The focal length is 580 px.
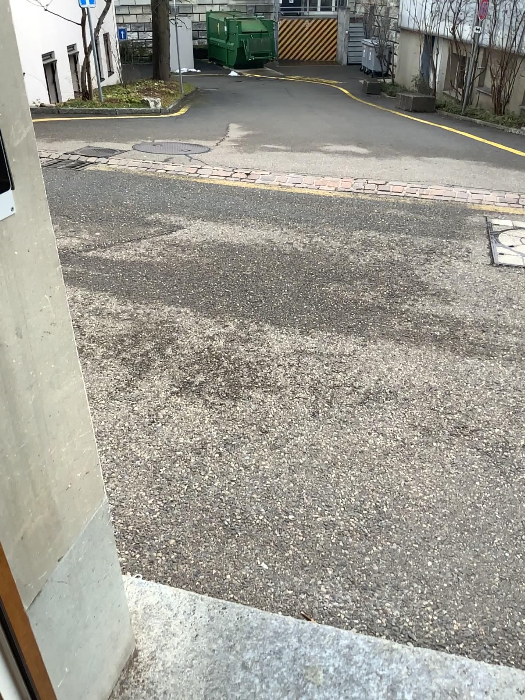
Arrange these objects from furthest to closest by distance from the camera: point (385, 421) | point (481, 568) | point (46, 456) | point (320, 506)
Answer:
1. point (385, 421)
2. point (320, 506)
3. point (481, 568)
4. point (46, 456)

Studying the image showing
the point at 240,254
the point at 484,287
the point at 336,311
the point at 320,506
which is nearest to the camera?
the point at 320,506

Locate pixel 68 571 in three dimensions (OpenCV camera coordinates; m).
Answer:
(-0.37, 0.44, 1.12)

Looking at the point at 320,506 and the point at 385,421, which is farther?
the point at 385,421

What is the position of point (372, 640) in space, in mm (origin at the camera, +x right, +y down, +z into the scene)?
(295, 794, 1552)

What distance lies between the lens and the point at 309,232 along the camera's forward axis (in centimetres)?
470

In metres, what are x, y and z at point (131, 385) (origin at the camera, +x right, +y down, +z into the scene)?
(-0.61, 0.20, 2.74)

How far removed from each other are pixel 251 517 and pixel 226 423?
543 mm

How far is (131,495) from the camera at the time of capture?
2119 mm

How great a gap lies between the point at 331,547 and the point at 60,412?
124 cm

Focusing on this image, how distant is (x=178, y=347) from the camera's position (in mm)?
3061

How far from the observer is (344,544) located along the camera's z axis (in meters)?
1.97

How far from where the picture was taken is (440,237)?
4684 millimetres

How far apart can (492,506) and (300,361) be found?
3.88 ft

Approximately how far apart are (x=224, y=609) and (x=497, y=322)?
2.51m

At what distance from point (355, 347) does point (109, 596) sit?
2063 mm

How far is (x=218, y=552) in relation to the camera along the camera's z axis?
1922 millimetres

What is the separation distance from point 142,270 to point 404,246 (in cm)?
202

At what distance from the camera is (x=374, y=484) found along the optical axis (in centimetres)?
223

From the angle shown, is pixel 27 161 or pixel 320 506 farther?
pixel 320 506

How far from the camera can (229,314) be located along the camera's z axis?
341 cm

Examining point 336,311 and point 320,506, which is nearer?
point 320,506

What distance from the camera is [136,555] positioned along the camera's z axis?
1870 mm
